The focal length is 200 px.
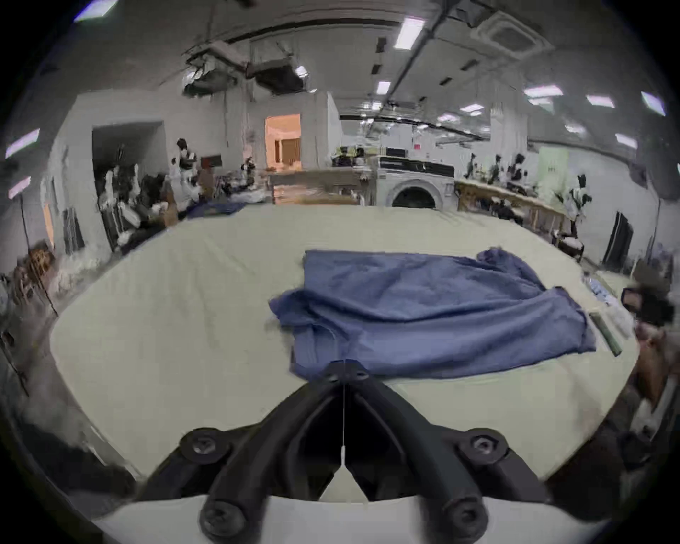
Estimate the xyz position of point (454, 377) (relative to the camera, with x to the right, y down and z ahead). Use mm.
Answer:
(141, 130, 203)

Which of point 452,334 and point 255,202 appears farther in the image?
point 255,202

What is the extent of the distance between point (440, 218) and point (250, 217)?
2.751ft

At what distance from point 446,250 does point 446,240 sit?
0.090m

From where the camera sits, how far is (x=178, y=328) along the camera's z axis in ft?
0.825

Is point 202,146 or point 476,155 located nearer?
point 202,146

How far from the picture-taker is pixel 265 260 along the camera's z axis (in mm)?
450

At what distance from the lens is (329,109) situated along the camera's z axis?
191.28 inches

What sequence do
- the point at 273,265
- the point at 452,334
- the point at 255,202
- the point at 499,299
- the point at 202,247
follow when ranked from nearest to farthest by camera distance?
the point at 452,334 < the point at 499,299 < the point at 273,265 < the point at 202,247 < the point at 255,202

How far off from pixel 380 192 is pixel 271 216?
0.870m

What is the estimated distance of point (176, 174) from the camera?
2375mm

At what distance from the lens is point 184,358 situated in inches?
8.22

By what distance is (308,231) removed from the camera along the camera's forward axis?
24.39 inches

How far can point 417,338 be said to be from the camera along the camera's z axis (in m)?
0.254

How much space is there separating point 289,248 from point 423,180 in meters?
1.204

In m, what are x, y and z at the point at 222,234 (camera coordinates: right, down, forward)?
(-0.394, -0.126, 0.597)

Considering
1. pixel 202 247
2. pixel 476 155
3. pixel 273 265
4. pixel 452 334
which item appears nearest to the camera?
pixel 452 334

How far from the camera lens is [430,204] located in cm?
138.4

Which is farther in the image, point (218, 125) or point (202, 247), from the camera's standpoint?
point (218, 125)

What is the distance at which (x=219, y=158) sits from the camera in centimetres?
419.4

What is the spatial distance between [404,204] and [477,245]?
0.925 metres

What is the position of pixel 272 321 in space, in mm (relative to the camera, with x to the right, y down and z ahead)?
(-102, 73, 285)

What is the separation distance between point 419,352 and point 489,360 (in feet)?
0.363
